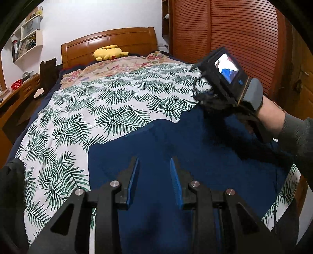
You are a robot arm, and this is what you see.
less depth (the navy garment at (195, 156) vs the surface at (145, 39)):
the navy garment at (195, 156)
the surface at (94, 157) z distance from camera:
10in
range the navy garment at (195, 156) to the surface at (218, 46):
41in
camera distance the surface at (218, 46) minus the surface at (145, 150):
19in
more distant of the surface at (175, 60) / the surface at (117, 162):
the surface at (175, 60)
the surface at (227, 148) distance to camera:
11in
